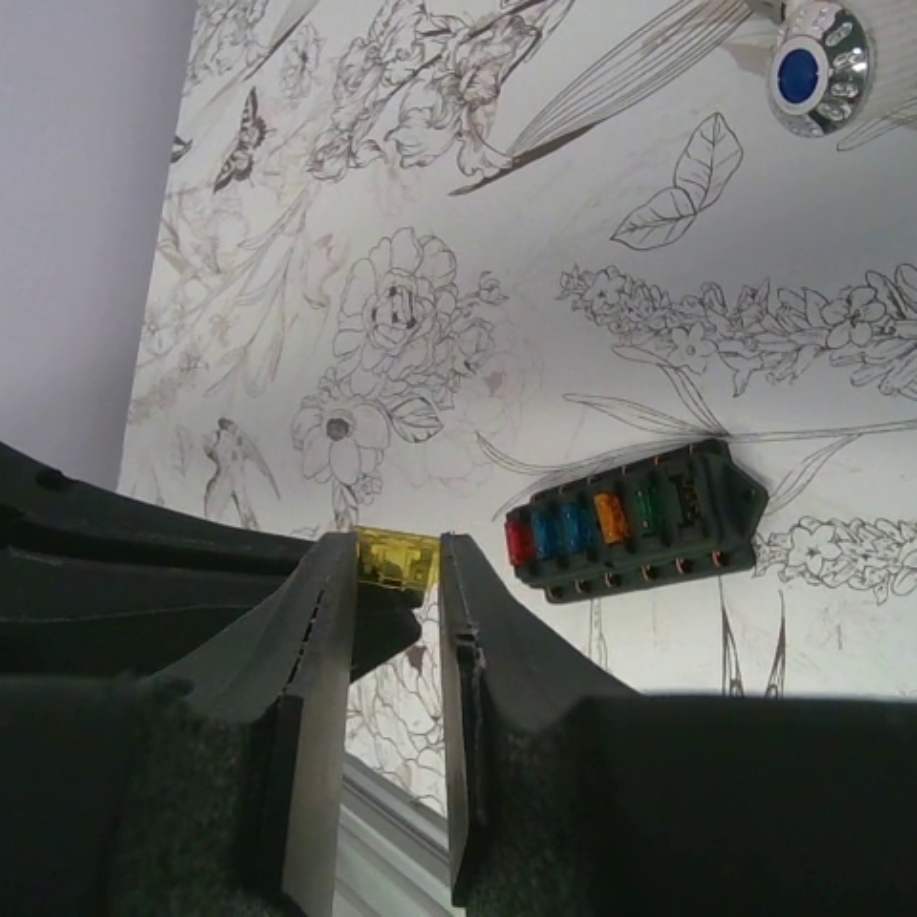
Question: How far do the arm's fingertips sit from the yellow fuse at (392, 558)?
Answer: 0.2 in

